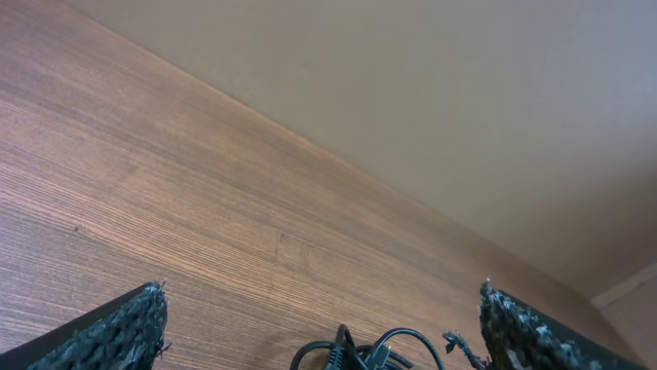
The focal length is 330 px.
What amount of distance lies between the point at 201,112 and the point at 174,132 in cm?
8.2

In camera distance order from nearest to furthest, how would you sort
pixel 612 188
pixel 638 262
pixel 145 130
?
pixel 145 130, pixel 612 188, pixel 638 262

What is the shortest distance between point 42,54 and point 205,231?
0.946 feet

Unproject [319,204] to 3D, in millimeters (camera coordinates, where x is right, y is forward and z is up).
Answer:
(-14, 475, -26)

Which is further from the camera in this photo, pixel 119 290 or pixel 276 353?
pixel 276 353

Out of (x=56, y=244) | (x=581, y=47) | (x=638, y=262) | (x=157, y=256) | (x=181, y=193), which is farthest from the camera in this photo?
(x=638, y=262)

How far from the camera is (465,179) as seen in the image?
2.277 ft

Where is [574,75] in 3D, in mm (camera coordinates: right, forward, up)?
(432, 581, 194)

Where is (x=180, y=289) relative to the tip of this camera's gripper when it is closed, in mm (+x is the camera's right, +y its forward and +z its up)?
(-116, 164, -47)

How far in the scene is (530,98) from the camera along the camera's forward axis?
0.601m

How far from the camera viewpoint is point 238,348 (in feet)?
0.824

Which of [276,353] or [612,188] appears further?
[612,188]

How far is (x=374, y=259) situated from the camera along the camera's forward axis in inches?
17.73

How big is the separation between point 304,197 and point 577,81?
53.2cm

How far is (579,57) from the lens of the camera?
564 mm

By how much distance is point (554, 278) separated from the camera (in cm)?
87.8

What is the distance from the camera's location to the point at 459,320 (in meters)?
0.457

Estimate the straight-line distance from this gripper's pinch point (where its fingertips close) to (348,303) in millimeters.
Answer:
277

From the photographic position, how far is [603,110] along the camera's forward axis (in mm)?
619

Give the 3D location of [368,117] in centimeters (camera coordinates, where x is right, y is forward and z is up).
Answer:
(7.0, 61.0, 12.4)

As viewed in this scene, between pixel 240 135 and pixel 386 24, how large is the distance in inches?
11.33

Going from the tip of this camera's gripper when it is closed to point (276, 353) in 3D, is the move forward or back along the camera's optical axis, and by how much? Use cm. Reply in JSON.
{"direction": "forward", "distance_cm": 17.1}

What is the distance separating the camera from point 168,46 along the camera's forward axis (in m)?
0.531

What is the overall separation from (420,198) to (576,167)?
328mm

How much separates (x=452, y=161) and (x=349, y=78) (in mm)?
270

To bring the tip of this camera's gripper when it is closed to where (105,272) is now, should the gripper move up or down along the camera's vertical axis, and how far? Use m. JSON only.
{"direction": "down", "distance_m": 0.029}

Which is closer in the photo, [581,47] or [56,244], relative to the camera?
[56,244]
